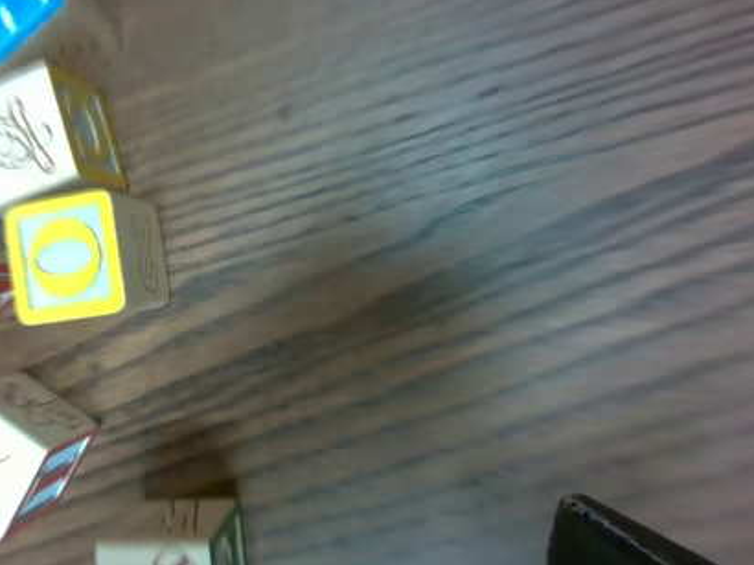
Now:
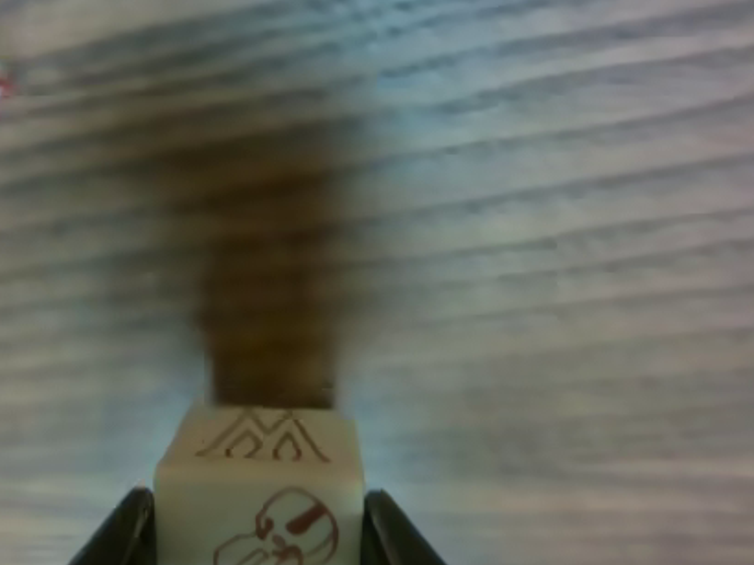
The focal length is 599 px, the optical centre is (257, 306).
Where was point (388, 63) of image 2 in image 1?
[320, 377]
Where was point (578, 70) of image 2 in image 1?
[445, 360]
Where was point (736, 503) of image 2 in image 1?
out of view
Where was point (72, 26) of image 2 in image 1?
[128, 389]
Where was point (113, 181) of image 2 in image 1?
[165, 476]
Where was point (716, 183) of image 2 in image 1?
[571, 414]
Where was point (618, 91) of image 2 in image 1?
[477, 367]
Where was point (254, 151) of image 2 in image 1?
[248, 445]
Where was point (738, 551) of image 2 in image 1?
out of view
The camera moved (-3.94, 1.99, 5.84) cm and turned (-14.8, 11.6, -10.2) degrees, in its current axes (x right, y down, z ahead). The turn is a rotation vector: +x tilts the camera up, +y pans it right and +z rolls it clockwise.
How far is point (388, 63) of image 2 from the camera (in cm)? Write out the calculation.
Match in image 1: (320, 377)
Lens distortion: small
Corrected for the turn = (320, 377) rotated by (14.8, -11.6, 10.2) degrees = (199, 221)
Parallax in x = 199 - 388 = -189 px
Pixels from centre = 199 - 257 = -58 px
Depth = (focal length * move right - pixels from centre * move ahead) / parallax = (599 * (-3.94) - (-58) * 5.84) / (-189) = (-2360.06 - (-338.72)) / (-189) = -2021.34 / (-189) = 10.7 cm
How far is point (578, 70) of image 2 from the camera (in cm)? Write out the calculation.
Match in image 1: (445, 360)
Lens distortion: small
Corrected for the turn = (445, 360) rotated by (14.8, -11.6, 10.2) degrees = (320, 226)
Parallax in x = 320 - 578 = -258 px
Pixels from centre = 320 - 257 = 63 px
Depth = (focal length * move right - pixels from centre * move ahead) / parallax = (599 * (-3.94) - 63 * 5.84) / (-258) = (-2360.06 - 367.92) / (-258) = -2727.98 / (-258) = 10.6 cm
